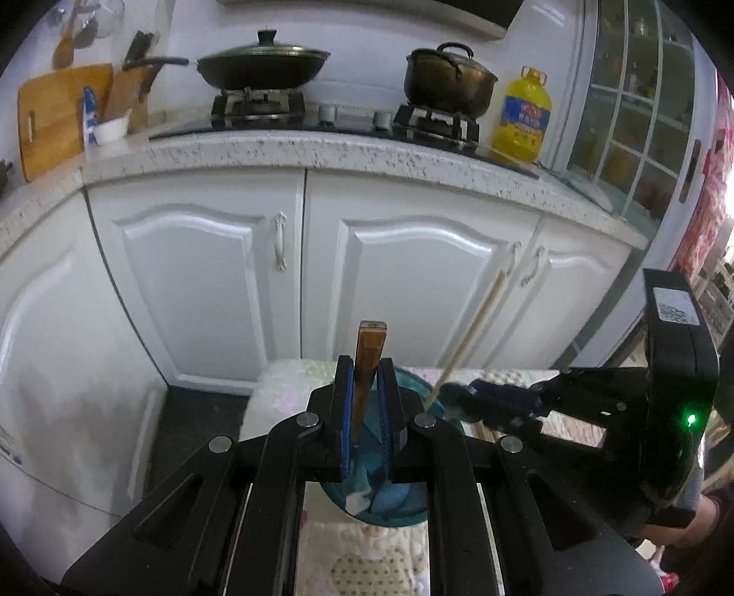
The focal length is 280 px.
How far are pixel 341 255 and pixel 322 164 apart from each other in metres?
0.17

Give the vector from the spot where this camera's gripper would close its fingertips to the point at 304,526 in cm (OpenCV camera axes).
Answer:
(-5.8, 18.9, 8.0)

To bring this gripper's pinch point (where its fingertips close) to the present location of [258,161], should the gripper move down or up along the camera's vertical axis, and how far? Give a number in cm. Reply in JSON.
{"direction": "up", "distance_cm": 22.4}

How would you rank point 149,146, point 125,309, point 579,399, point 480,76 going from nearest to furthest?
point 579,399
point 149,146
point 480,76
point 125,309

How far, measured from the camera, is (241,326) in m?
0.57

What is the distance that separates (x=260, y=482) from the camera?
0.180ft

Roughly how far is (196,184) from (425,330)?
54.5 cm

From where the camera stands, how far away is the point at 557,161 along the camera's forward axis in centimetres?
83.9

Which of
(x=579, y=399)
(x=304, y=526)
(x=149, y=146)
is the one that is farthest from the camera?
(x=149, y=146)

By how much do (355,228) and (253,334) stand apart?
333mm

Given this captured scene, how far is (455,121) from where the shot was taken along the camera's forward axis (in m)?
0.52

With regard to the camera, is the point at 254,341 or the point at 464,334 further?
the point at 464,334

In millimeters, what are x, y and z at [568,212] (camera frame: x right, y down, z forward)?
(398, -169, 424)

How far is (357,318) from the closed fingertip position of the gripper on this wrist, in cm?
45.7

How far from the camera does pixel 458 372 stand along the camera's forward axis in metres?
0.39

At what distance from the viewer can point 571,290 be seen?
1.994ft

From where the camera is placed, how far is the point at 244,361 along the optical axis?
65.3cm

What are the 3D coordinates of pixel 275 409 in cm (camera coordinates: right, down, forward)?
(-10.5, 13.1, 31.2)

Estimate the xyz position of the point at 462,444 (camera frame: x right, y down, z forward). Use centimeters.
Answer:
(2.7, 4.0, 6.8)

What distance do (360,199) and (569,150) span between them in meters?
0.99

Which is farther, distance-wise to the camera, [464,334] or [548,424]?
[464,334]

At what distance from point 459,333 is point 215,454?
0.66 metres

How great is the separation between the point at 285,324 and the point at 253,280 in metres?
0.13

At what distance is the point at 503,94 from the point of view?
27.69 inches

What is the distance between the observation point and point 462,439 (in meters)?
0.07

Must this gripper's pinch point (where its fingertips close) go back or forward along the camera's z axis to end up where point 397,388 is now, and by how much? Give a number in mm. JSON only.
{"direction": "back", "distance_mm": 33}

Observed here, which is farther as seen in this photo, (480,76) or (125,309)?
(125,309)
